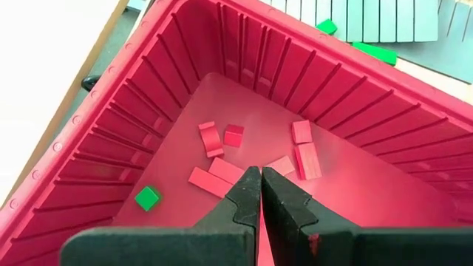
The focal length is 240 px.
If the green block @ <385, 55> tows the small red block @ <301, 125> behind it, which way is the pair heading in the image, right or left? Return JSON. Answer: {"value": "right"}
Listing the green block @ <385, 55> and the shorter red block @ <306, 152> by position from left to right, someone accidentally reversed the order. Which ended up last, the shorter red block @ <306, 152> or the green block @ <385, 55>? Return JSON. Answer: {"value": "the shorter red block"}
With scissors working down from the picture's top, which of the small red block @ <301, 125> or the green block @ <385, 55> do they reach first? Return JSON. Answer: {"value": "the green block"}
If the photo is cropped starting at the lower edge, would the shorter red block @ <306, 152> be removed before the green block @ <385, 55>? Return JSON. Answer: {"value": "yes"}
